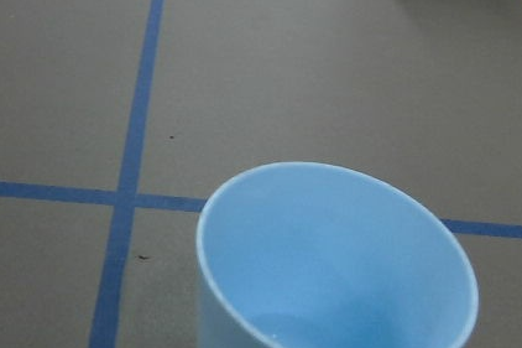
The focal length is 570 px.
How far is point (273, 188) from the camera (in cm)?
18.1
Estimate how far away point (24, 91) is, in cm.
33.9
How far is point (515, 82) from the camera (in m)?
0.446
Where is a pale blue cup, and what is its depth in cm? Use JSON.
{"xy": [339, 292], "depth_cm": 20.2}
